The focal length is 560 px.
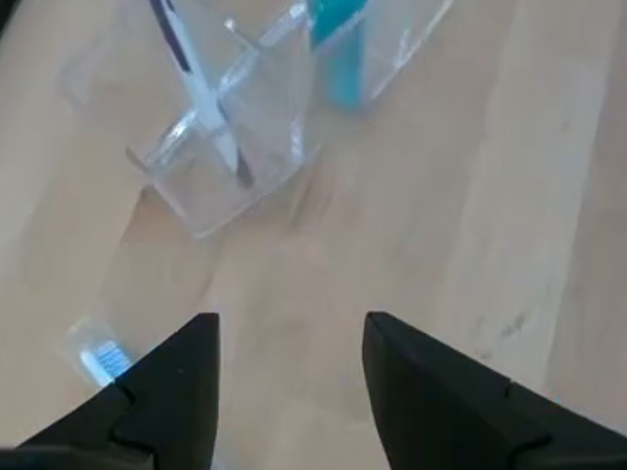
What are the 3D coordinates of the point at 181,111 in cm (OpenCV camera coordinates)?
(-6.4, -6.0, 26.3)

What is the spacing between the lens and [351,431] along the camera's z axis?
222mm

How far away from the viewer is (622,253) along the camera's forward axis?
243 mm

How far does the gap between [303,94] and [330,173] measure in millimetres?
42

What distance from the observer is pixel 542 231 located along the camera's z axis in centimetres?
24.5

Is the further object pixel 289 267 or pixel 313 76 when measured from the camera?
pixel 313 76

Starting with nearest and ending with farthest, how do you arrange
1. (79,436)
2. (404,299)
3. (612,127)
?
(79,436), (404,299), (612,127)

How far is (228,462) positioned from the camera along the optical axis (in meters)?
0.219

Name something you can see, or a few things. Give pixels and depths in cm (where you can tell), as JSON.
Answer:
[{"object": "teal tube", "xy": [335, 14], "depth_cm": 19.8}, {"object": "wrapped blue toothbrush", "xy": [99, 364], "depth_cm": 21.8}, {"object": "clear plastic cup", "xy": [258, 127]}]

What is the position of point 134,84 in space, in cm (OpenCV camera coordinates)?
(-9.0, -7.5, 26.7)

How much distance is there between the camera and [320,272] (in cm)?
24.0

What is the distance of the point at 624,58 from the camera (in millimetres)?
268

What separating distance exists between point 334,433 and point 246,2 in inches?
8.26

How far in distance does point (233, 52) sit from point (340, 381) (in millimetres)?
164

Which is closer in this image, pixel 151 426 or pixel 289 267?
pixel 151 426

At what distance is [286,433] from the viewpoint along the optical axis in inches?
8.74

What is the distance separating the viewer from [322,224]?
9.70 inches

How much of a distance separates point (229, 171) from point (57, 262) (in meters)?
0.090
